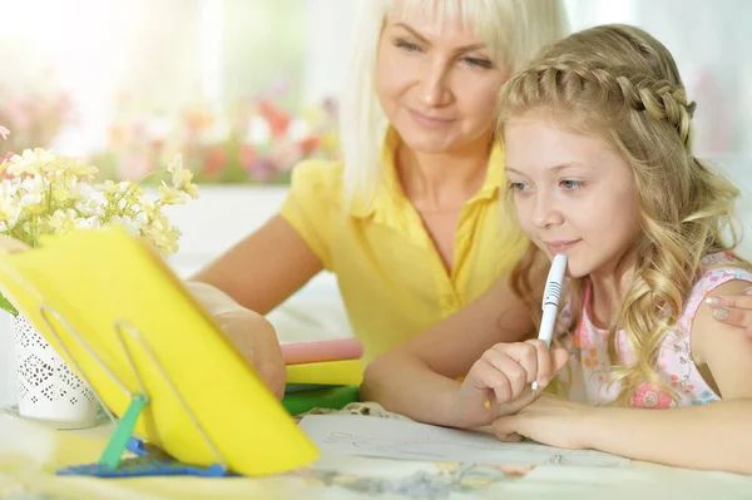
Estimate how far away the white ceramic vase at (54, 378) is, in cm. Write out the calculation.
Endpoints: (13, 329), (97, 421)
Actual size ≈ 12.2 cm
Size in pixels = √((97 − 13)² + (421 − 329)²) = 125 px
Focal length ≈ 1900 px
Depth = focal length × actual size ÷ size in pixels = 1900 × 12.2 ÷ 125 = 185.4 cm
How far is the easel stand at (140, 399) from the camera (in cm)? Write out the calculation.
Endpoints: (57, 472), (232, 473)
Actual size ≈ 15.4 cm
Size in pixels = √((232 − 57)² + (473 − 472)²) = 175 px
Depth = focal length × actual size ÷ size in pixels = 1900 × 15.4 ÷ 175 = 167.2 cm
